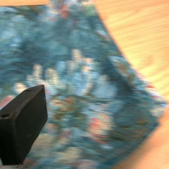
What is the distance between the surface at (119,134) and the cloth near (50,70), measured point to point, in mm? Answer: 92 mm.
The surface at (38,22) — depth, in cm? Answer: 17.8 cm.
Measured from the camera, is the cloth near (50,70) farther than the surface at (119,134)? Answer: Yes.
